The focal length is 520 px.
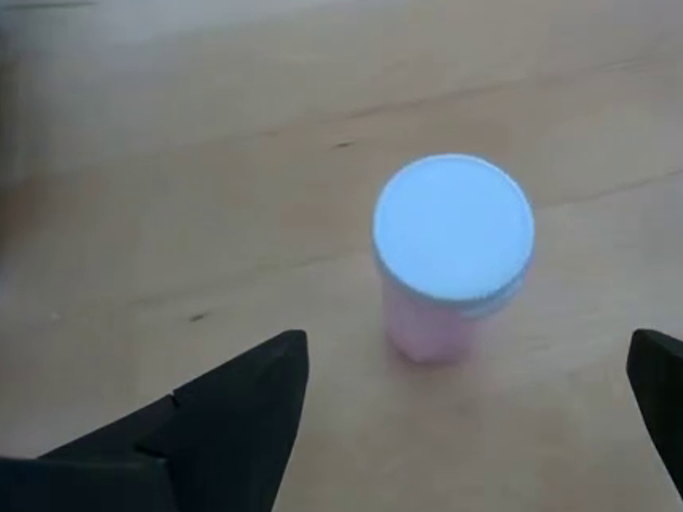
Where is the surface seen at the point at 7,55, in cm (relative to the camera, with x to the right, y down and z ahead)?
(-11.0, -6.7, 18.9)

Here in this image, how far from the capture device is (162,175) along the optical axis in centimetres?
16.6

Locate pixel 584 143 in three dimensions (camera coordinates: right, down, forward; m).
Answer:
(0.079, -0.037, 0.160)

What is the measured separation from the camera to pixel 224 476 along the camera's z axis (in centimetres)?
7.2

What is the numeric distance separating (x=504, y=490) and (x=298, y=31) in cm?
16.0

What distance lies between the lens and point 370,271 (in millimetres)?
148

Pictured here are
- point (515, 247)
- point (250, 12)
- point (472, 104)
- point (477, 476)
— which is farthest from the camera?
point (250, 12)

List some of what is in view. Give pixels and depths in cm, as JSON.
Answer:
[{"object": "pink bottle", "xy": [447, 261], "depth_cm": 8.2}]

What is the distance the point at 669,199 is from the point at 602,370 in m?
0.061

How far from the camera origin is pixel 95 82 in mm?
182

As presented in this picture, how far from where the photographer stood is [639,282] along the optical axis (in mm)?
140

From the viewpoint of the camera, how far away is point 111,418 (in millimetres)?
138

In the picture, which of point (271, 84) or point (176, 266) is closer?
point (176, 266)

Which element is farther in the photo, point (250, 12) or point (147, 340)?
point (250, 12)

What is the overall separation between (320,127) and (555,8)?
0.328 ft

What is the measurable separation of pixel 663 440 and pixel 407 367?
0.222 feet

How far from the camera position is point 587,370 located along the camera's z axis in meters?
0.131

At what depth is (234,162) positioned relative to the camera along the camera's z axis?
0.544ft
